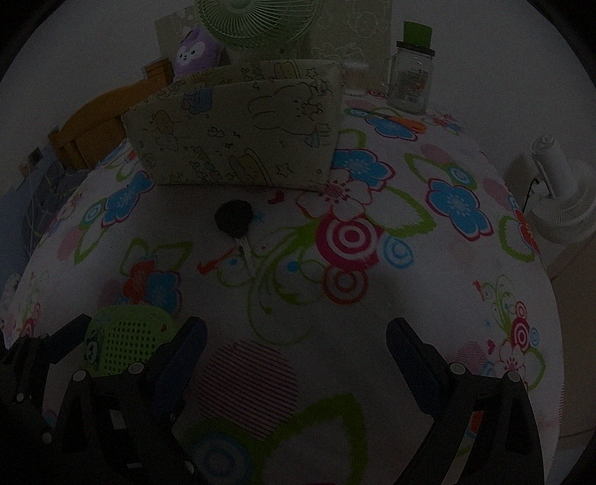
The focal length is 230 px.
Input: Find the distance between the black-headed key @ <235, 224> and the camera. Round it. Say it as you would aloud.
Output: Seven inches.
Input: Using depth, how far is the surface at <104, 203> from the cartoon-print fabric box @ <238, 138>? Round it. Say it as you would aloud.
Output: Nine inches.
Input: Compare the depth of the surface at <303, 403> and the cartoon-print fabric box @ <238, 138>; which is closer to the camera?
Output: The surface at <303, 403>.
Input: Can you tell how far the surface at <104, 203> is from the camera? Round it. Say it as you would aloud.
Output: Nine inches.
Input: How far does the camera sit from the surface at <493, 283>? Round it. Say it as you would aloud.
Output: Five inches.
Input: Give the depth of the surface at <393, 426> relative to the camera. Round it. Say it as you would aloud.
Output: Four inches.
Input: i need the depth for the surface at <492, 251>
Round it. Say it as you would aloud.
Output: Six inches.
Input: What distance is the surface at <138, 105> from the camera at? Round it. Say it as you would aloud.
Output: Six inches.
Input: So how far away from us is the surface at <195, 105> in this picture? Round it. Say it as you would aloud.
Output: Five inches.
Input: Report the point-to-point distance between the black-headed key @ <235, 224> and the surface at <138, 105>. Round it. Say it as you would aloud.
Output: Seven inches.
